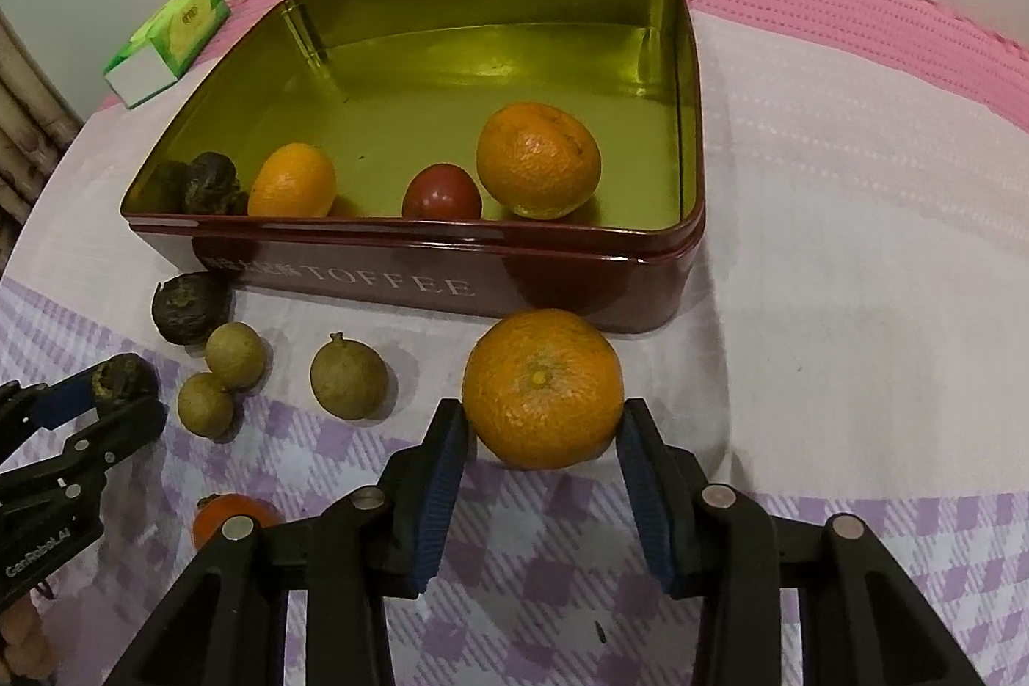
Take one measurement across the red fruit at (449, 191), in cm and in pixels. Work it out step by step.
Actual span: about 2.4 cm
Opposite edges: (406, 191), (478, 191)
Span in pixels = 478 - 406 = 72 px
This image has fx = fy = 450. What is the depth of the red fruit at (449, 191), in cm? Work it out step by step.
Depth = focal length * actual span / span in pixels = 450 * 2.4 / 72 = 15.0 cm
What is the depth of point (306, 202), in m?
0.15
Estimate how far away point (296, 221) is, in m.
0.11
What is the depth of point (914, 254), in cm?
13.6
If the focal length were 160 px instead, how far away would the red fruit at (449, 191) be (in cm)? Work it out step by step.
Depth = focal length * actual span / span in pixels = 160 * 2.4 / 72 = 5.3 cm
